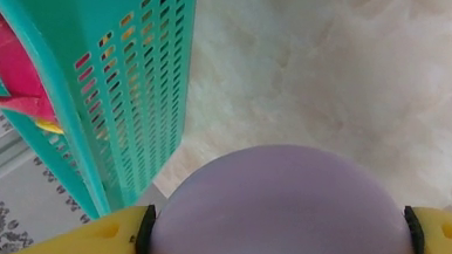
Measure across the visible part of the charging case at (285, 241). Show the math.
Real size ≈ 4.4 cm
Edge pixels: (150, 241), (411, 241)
Apparent size = 411 - 150 = 261 px
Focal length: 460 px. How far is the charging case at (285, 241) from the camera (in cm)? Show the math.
Distance from the camera = focal length * real size / apparent size = 460 * 4.4 / 261 = 7.8 cm
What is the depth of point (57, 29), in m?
0.158
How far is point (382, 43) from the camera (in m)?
0.191
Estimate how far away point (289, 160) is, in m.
0.082
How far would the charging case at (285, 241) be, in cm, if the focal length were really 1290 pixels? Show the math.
Distance from the camera = focal length * real size / apparent size = 1290 * 4.4 / 261 = 21.7 cm
